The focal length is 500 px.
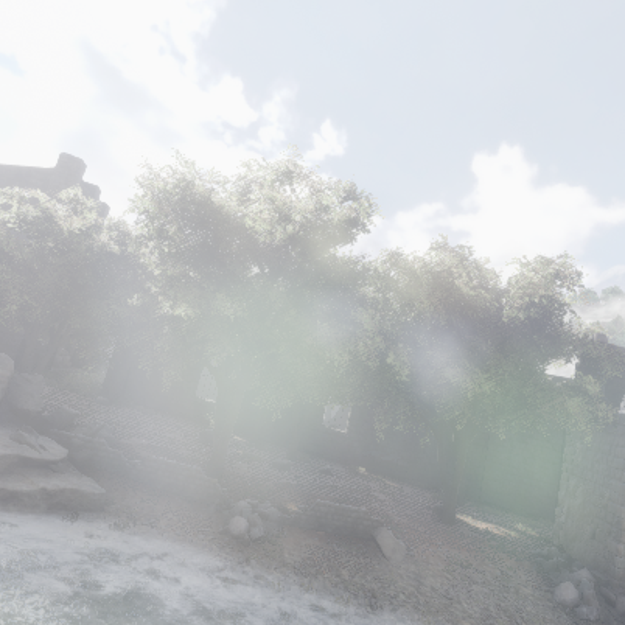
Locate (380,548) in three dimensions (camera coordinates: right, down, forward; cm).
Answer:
(230, 767, 1633)

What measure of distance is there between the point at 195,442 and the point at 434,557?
1201 centimetres

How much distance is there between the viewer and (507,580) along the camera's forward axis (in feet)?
54.2

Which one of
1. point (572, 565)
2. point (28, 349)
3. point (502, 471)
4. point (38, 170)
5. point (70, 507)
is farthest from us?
point (38, 170)

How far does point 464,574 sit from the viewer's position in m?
16.3

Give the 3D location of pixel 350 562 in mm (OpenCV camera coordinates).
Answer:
(1269, 7661, 15541)

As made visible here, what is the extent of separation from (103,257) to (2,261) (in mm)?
4487

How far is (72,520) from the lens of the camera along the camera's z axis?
14203 millimetres

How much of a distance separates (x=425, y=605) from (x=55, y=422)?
13901 millimetres

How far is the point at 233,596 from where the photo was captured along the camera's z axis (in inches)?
510

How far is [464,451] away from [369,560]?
6.81 m

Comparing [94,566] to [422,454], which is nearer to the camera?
[94,566]

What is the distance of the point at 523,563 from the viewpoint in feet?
59.4

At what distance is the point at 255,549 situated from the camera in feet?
49.7

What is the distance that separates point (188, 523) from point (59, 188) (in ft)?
86.9

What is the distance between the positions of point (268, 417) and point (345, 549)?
16.3 meters

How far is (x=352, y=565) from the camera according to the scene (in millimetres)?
15387

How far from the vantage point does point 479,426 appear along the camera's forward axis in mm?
19685

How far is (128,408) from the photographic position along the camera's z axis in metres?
29.5

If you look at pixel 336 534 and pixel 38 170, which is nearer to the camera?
pixel 336 534

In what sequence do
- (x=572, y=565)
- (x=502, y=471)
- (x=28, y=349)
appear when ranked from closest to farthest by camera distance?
1. (x=572, y=565)
2. (x=28, y=349)
3. (x=502, y=471)

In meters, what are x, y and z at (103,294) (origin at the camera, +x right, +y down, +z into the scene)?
(-8.00, -0.73, 20.72)

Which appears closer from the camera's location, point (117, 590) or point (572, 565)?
point (117, 590)
